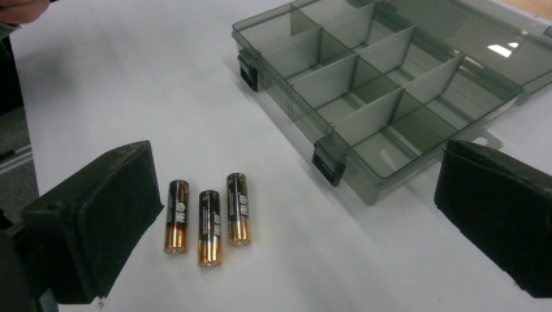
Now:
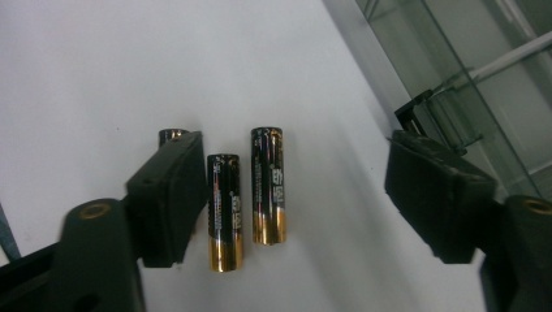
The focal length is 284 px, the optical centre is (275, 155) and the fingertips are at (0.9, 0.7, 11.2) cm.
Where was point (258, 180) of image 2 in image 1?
[230, 202]
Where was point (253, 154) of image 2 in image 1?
[227, 189]
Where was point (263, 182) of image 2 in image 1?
[234, 203]
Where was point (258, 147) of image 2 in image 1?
[230, 184]
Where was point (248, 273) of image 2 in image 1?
[223, 272]
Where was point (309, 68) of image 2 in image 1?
[261, 145]
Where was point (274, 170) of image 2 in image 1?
[240, 196]
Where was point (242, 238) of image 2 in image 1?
[220, 242]
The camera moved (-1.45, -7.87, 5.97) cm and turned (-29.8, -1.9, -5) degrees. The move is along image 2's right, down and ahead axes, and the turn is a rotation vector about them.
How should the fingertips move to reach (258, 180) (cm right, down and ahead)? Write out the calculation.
In image 1: (230, 202)
Lens distortion: small
Corrected for the turn = (230, 202) rotated by (29.8, 1.9, 5) degrees = (240, 46)
Parallax in y = 46 - 180 = -134 px
Pixels from centre = 46 - 155 = -109 px
Depth = (focal length * move down - pixels from centre * move ahead) / parallax = (284 * (-7.87) - (-109) * 5.97) / (-134) = (-2235.08 - (-650.73)) / (-134) = -1584.35 / (-134) = 11.8 cm
Right of the camera = (x - centre x) * depth / focal length = (258 - 275) * 11.8 / 284 = -0.7 cm
Down from the camera = (y - centre y) * depth / focal length = (180 - 155) * 11.8 / 284 = 1.0 cm
Offset = (right, down, depth) - fingertips = (-0.7, 1.0, 11.8) - (0.9, 0.7, 11.2) = (-1.6, 0.3, 0.6) cm
Would the fingertips close on that exact spot? maybe
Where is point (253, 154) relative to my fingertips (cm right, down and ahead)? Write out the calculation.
In image 1: (227, 189)
Lens distortion: small
Corrected for the turn = (227, 189) rotated by (29.8, 1.9, 5) degrees = (237, 31)
Parallax in y = 31 - 154 = -123 px
Pixels from centre = 31 - 155 = -124 px
Depth = (focal length * move down - pixels from centre * move ahead) / parallax = (284 * (-7.87) - (-124) * 5.97) / (-123) = (-2235.08 - (-740.28)) / (-123) = -1494.8 / (-123) = 12.2 cm
Right of the camera = (x - centre x) * depth / focal length = (253 - 275) * 12.2 / 284 = -0.9 cm
Down from the camera = (y - centre y) * depth / focal length = (154 - 155) * 12.2 / 284 = 0.0 cm
Offset = (right, down, depth) - fingertips = (-0.9, 0.0, 12.2) - (0.9, 0.7, 11.2) = (-1.8, -0.7, 1.0) cm
Would the fingertips close on that exact spot? maybe
